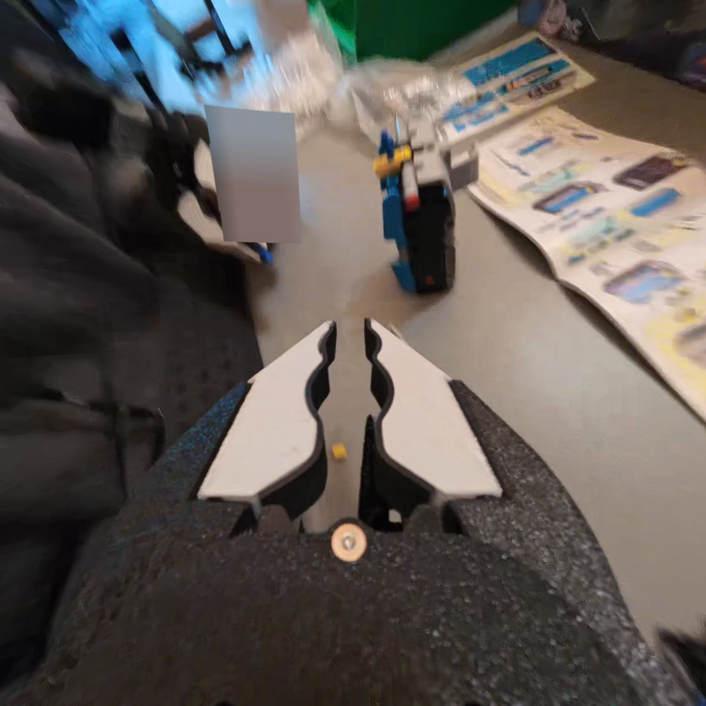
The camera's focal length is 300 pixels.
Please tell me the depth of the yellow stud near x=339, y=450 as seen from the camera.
8.8 in.
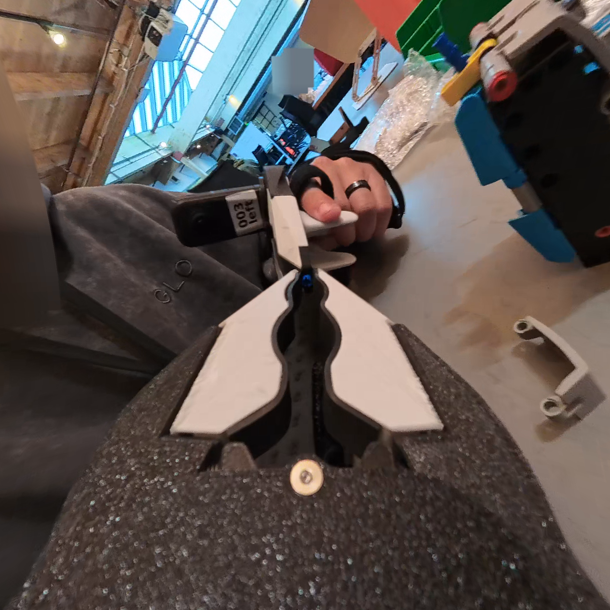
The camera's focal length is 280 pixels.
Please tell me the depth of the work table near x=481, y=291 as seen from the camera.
7.2 in.
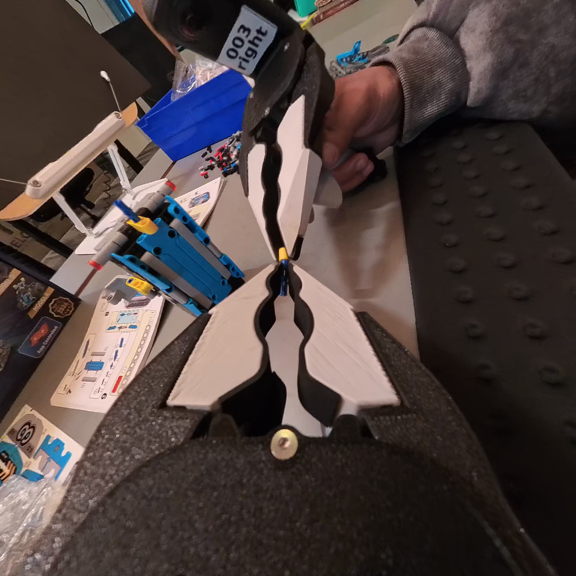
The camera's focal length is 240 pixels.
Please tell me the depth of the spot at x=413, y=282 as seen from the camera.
6.7 in.
